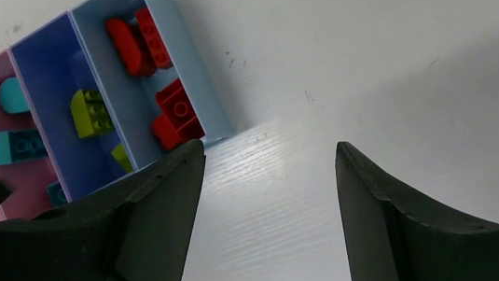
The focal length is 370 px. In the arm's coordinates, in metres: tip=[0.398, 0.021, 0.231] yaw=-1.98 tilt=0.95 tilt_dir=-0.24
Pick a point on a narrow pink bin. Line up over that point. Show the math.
Narrow pink bin: pixel (28, 177)
Where the gripper would land: (327, 136)
Offset right in the picture ≈ -0.310 m
Offset up in the picture ≈ -0.047 m
Picture right, in the arm's axes = (cos(yaw), sin(yaw)) = (cos(-1.98), sin(-1.98)) = (-0.398, -0.917)
Picture up, in the arm's axes = (-sin(yaw), cos(yaw)) = (0.917, -0.398)
Move = offset right × picture right + offset up × picture up = -0.310 × (-0.398, -0.917) + (-0.047) × (0.917, -0.398) = (0.080, 0.303) m
New position = tip + move = (0.398, 0.021) + (0.080, 0.303) = (0.478, 0.324) m
Length of the move = √(0.080² + 0.303²) = 0.313 m
Lined up before moving (within 0.02 m)? 0.313 ≥ 0.02, so no
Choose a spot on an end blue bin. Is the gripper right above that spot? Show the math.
End blue bin: pixel (128, 95)
Where the gripper would land: (327, 136)
Offset right in the picture ≈ -0.188 m
Offset up in the picture ≈ 0.038 m
Picture right, in the arm's axes = (cos(yaw), sin(yaw)) = (cos(-1.98), sin(-1.98)) = (-0.398, -0.917)
Picture up, in the arm's axes = (-sin(yaw), cos(yaw)) = (0.917, -0.398)
Move = offset right × picture right + offset up × picture up = -0.188 × (-0.398, -0.917) + 0.038 × (0.917, -0.398) = (0.110, 0.157) m
New position = tip + move = (0.398, 0.021) + (0.110, 0.157) = (0.508, 0.178) m
Length of the move = √(0.110² + 0.157²) = 0.192 m
Lined up (within 0.02 m)? 0.192 ≥ 0.02, so no
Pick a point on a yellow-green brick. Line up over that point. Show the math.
Yellow-green brick: pixel (92, 121)
Where the gripper would land: (327, 136)
Offset right in the picture ≈ -0.233 m
Offset up in the picture ≈ 0.012 m
Picture right, in the arm's axes = (cos(yaw), sin(yaw)) = (cos(-1.98), sin(-1.98)) = (-0.398, -0.917)
Picture up, in the arm's axes = (-sin(yaw), cos(yaw)) = (0.917, -0.398)
Move = offset right × picture right + offset up × picture up = -0.233 × (-0.398, -0.917) + 0.012 × (0.917, -0.398) = (0.104, 0.209) m
New position = tip + move = (0.398, 0.021) + (0.104, 0.209) = (0.502, 0.230) m
Length of the move = √(0.104² + 0.209²) = 0.233 m
Lined up before moving (within 0.02 m)? 0.233 ≥ 0.02, so no
